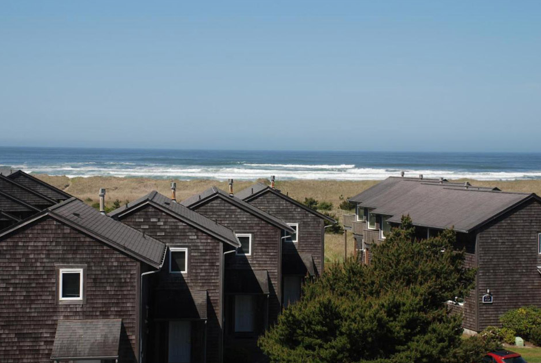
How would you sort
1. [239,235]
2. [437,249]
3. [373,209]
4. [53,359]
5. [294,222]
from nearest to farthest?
[53,359], [437,249], [239,235], [294,222], [373,209]

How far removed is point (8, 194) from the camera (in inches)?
1336

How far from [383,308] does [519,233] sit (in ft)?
51.8

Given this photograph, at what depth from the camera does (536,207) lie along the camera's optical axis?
31732mm

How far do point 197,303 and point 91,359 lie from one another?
6.43 meters

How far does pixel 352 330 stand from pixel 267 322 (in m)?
12.8

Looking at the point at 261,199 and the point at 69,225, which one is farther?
the point at 261,199

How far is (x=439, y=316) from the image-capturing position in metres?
19.4

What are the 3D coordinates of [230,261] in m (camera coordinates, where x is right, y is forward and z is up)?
(-1.74, 30.01, -3.51)

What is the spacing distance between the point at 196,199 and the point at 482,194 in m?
14.3

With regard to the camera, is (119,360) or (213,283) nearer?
(119,360)

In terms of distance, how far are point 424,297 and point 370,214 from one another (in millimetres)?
23207

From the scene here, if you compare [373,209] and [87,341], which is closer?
[87,341]

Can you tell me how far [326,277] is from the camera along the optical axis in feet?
70.2

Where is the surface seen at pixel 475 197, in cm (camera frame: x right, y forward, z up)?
(1034, 3474, -82)

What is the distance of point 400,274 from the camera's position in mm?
21995

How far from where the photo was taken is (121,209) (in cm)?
2550

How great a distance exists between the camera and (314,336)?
18365 mm

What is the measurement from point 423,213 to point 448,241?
9384mm

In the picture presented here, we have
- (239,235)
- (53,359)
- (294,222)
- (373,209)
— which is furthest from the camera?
(373,209)

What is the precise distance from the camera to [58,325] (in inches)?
776

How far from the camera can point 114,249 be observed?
2013 cm

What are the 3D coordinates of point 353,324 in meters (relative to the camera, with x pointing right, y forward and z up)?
(2.13, 17.71, -3.68)
